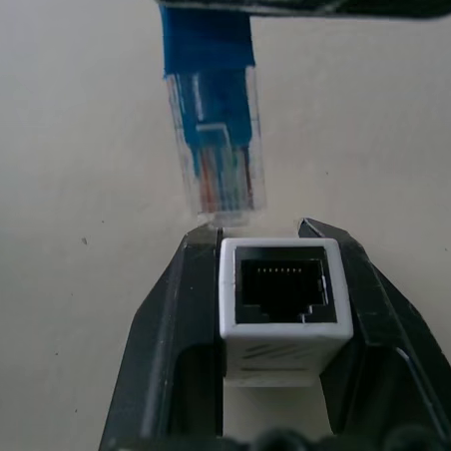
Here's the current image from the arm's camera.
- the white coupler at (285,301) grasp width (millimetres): 21
